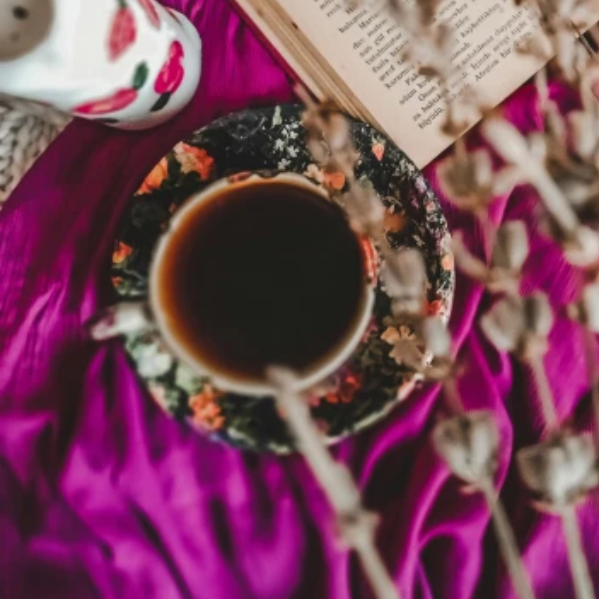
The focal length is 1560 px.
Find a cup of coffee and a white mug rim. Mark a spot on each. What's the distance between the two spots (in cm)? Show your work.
Cup of coffee: at (258, 282), depth ≈ 65.0 cm
White mug rim: at (198, 364), depth ≈ 61.7 cm
Difference across the image ≈ 3.4 cm
Depth difference = 65.0 − 61.7 = 3.3 cm
Total distance = √(difference across the image² + depth difference²) = √(3.4² + 3.3²) = 4.7 cm
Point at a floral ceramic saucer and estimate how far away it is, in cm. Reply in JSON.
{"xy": [381, 335], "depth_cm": 63.3}
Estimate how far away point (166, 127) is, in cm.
69.1
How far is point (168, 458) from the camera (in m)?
0.65
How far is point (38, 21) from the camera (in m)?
0.61
